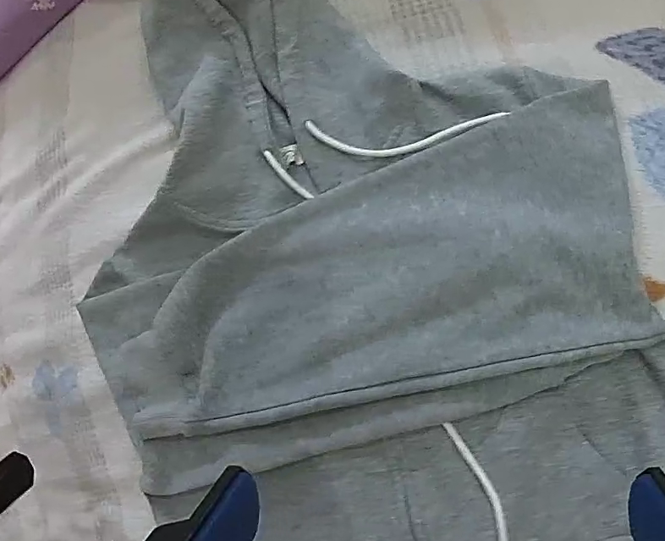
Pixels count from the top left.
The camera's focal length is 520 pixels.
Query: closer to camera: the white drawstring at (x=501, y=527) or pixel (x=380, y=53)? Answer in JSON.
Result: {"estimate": "white drawstring at (x=501, y=527)"}
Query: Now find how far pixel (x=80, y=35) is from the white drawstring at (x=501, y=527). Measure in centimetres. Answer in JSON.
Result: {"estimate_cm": 69.9}
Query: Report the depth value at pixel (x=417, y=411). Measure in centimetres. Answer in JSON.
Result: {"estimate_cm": 35.0}
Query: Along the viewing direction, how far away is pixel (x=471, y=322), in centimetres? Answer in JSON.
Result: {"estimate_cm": 34.6}
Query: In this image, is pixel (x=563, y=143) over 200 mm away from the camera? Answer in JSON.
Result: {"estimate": true}
